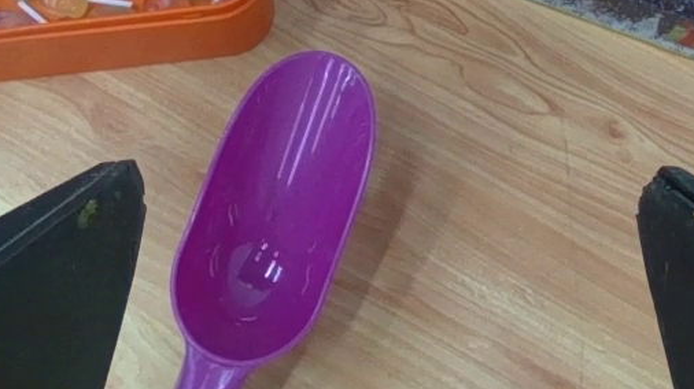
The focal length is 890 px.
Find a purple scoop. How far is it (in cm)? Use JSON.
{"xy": [281, 195], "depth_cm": 34.8}
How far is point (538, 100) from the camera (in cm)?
40.2
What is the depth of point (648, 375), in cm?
37.5
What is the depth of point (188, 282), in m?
0.34
